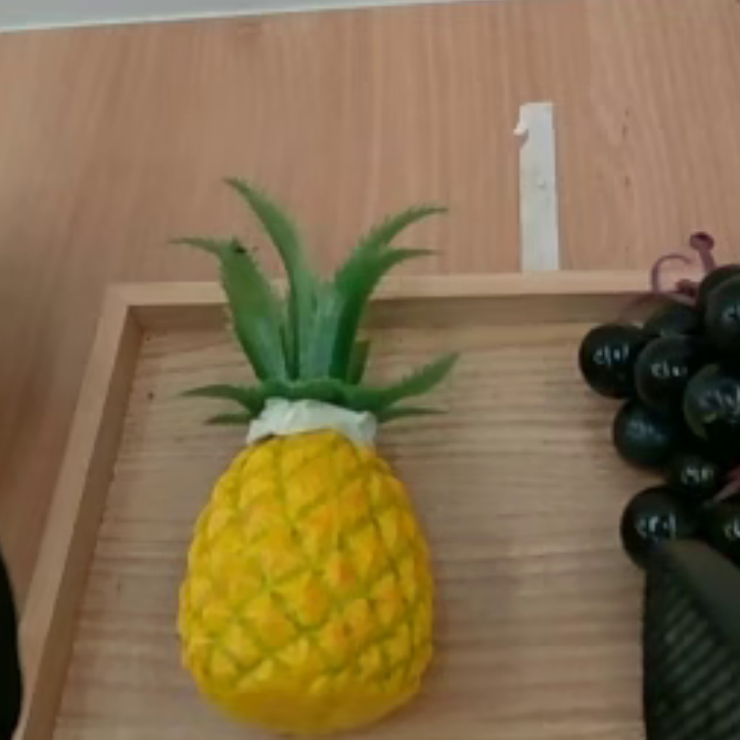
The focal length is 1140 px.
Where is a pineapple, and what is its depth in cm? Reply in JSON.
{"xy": [303, 624], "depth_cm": 23.5}
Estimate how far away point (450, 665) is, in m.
0.28
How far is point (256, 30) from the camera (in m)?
0.45
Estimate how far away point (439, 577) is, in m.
0.30
